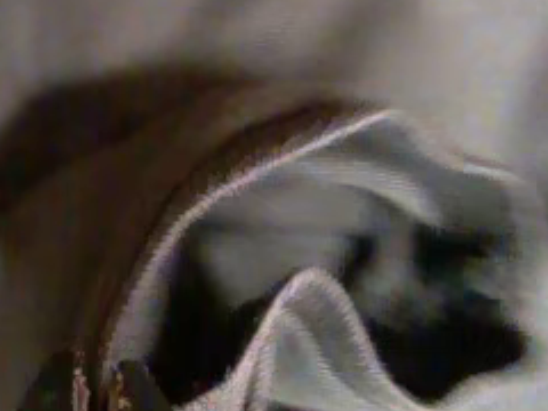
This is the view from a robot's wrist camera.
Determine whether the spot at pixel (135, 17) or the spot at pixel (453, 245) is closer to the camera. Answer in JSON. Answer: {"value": "spot at pixel (135, 17)"}
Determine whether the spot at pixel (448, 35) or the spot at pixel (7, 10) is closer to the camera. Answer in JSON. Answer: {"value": "spot at pixel (7, 10)"}
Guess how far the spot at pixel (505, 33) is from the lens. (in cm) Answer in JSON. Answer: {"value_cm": 20.0}
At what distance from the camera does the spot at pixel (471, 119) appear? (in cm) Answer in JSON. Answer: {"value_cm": 20.3}
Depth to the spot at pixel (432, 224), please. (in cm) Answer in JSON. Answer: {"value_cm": 18.7}
